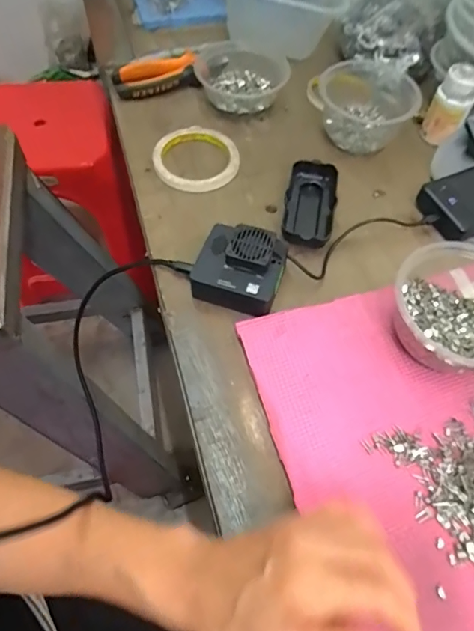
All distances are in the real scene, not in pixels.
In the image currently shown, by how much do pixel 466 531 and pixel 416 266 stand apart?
0.209m

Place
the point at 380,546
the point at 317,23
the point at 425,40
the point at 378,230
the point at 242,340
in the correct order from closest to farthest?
the point at 380,546 → the point at 242,340 → the point at 378,230 → the point at 425,40 → the point at 317,23

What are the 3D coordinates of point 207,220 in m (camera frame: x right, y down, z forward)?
(-0.031, -0.099, 0.471)

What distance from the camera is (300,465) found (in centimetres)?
35.6

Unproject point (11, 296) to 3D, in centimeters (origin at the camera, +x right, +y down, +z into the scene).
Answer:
(-25.2, -2.1, 51.3)

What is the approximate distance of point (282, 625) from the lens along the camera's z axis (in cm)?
23.9

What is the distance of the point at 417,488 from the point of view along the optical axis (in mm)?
342

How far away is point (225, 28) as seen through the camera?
2.053 ft

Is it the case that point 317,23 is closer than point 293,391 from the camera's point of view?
No

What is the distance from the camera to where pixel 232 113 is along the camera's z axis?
1.828 feet

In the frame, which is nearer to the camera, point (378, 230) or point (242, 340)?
point (242, 340)

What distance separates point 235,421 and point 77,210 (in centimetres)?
72.5

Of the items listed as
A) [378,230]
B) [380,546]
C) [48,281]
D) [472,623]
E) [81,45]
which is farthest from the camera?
[81,45]

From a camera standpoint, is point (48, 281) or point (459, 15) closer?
point (459, 15)

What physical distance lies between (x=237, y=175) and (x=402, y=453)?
0.333 meters

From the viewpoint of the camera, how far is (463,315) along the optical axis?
0.406 meters

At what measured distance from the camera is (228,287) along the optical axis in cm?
40.6

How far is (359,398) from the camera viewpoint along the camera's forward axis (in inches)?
14.83

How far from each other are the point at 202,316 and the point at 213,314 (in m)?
0.011

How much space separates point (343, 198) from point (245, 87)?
202 millimetres

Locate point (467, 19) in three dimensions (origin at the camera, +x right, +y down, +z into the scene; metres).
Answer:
(0.265, -0.340, 0.508)

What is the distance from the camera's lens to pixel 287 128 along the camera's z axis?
1.823ft

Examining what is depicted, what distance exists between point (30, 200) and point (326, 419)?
1.727ft
